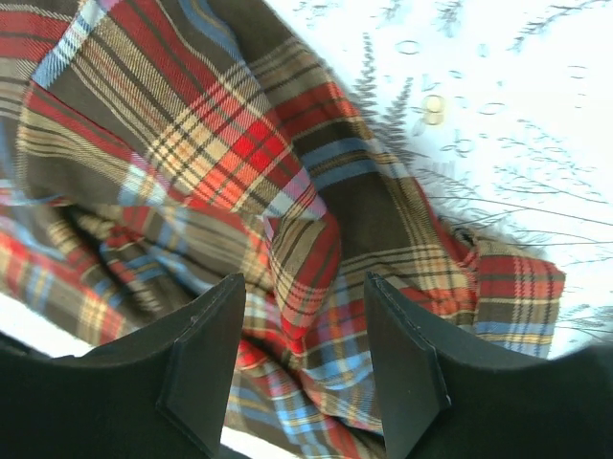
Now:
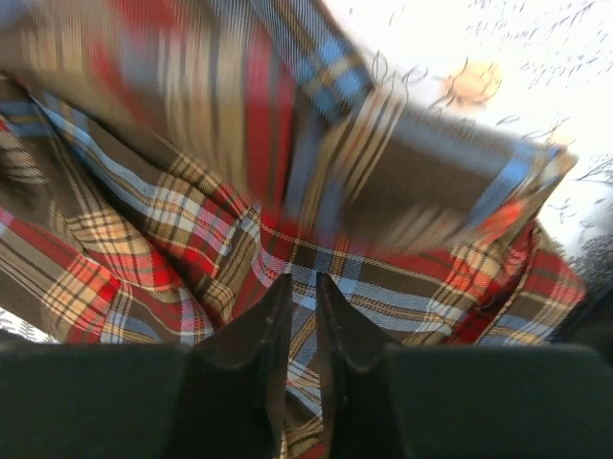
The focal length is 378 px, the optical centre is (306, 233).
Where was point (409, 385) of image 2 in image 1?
on the gripper
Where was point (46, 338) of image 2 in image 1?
hidden
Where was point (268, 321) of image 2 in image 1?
on the gripper
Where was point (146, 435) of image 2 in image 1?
on the gripper
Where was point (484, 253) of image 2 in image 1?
hidden
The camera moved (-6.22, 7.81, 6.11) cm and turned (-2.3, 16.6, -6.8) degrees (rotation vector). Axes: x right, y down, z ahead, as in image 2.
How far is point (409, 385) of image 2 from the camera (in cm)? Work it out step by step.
In image 1: it moves with the camera, so can't triangulate
Estimated depth ≈ 4.0 cm
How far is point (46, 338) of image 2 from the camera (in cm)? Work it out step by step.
In image 1: hidden, so can't triangulate
Estimated depth ≈ 26.9 cm
